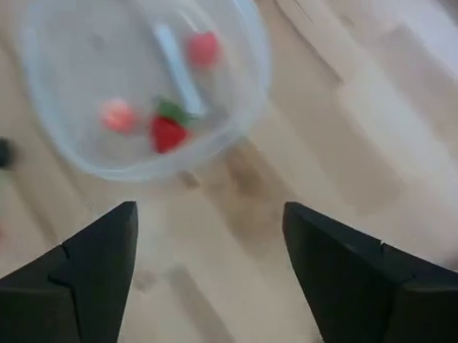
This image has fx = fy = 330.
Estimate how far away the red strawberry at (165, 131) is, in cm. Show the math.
True size ≈ 2.5 cm
Edges: (153, 144), (175, 122)
Apparent size = sqrt((175 - 153)^2 + (144 - 122)^2) = 31 px
Depth = focal length * true size / apparent size = 330 * 2.5 / 31 = 26.6 cm
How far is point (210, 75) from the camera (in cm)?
28.1
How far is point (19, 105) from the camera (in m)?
0.29
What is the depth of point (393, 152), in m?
0.26
